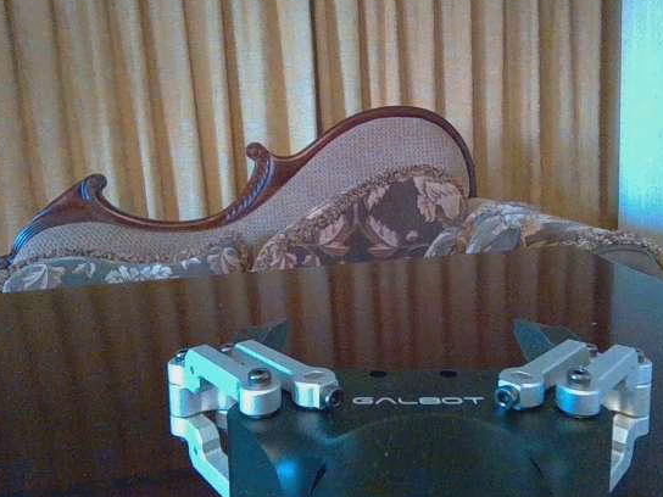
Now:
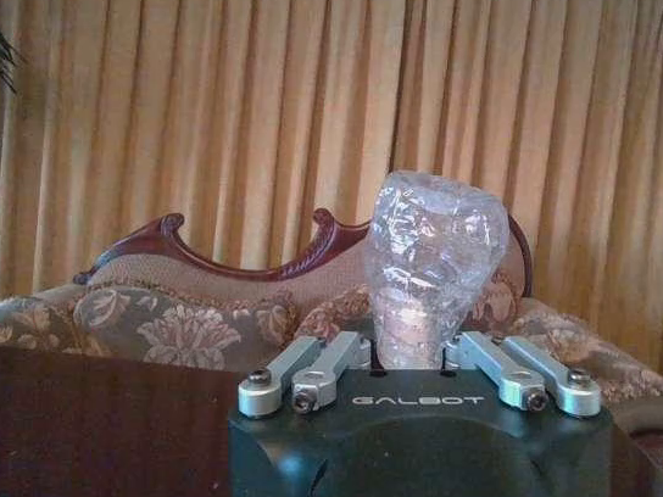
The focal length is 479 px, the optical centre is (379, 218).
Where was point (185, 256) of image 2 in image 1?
[117, 218]
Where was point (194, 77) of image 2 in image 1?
[82, 27]
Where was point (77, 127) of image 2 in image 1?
out of view
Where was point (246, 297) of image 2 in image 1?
[193, 246]
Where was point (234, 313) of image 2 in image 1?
[183, 263]
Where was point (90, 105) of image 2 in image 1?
out of view
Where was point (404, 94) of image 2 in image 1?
[317, 16]
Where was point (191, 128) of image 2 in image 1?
[93, 85]
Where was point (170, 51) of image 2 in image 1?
[45, 0]
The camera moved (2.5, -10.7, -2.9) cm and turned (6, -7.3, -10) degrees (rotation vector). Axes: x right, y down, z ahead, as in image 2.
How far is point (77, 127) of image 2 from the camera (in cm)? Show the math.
In image 1: out of view, so can't triangulate
Depth ≈ 229.6 cm
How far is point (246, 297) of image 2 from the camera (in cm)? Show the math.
In image 1: (193, 246)
Lens distortion: small
Without the rotation = (193, 246) rotated by (-6, 7.3, 10) degrees = (253, 268)
Shift in y = 268 - 297 = -29 px
Pixels from centre = 268 - 218 = 50 px
Depth = (focal length × move down - pixels from centre × move ahead) / shift = (479 × (-10.7) - 50 × (-2.9)) / (-29) = (-5125.3 - (-145)) / (-29) = -4980.3 / (-29) = 171.7 cm
